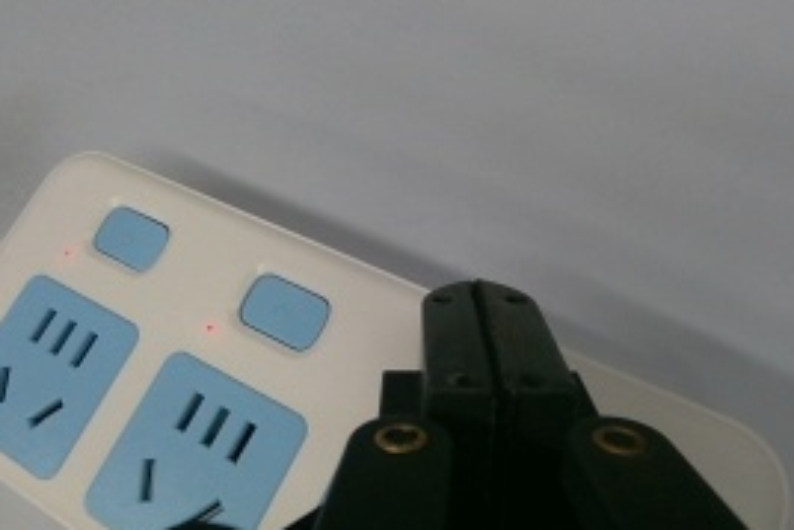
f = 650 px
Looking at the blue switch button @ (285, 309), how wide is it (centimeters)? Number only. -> 1.1
